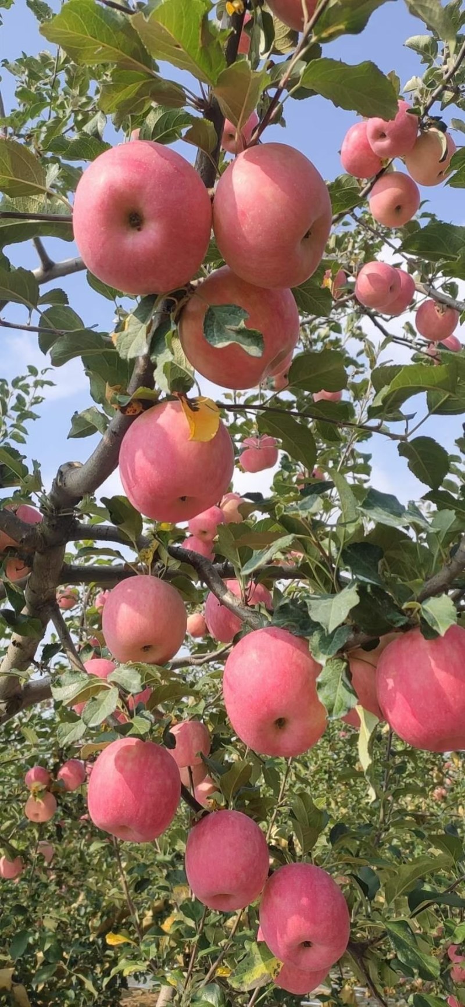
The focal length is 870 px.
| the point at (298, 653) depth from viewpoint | 61.2 centimetres. |
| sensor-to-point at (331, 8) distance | 51.7 centimetres. |
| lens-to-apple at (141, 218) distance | 55.0 centimetres. |
